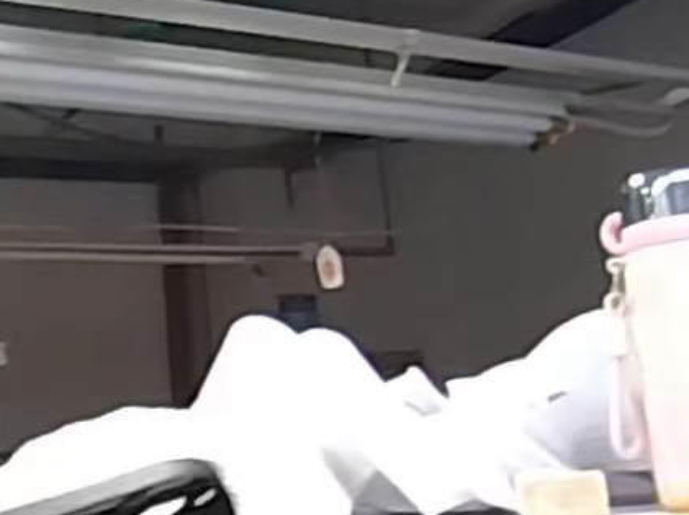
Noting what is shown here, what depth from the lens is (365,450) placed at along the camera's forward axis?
2.641ft

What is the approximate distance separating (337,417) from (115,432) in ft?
0.621

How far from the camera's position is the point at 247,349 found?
82.7 centimetres

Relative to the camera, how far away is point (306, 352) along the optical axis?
2.721 feet

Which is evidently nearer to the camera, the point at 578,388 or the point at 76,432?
the point at 578,388

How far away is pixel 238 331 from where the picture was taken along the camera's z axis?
0.827 meters

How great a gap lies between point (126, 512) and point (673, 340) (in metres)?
0.537

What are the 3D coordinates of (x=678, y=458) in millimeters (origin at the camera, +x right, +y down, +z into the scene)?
(203, 122, 739)

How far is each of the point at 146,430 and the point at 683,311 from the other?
1.298ft

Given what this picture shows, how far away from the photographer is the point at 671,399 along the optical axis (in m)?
0.743

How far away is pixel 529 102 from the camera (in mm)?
2148

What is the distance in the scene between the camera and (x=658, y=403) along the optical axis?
2.449ft

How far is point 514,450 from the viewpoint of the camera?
79.6 centimetres

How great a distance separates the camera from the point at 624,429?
29.92 inches

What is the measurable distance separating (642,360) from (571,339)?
8.1 cm

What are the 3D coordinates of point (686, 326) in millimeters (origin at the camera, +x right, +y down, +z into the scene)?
(214, 42, 753)

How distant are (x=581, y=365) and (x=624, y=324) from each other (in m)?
0.062

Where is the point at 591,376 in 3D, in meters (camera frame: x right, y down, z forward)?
(0.166, 0.080, 0.806)

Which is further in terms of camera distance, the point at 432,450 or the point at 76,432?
the point at 76,432

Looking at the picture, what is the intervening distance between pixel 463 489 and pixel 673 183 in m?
0.240

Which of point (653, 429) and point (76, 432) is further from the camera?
point (76, 432)
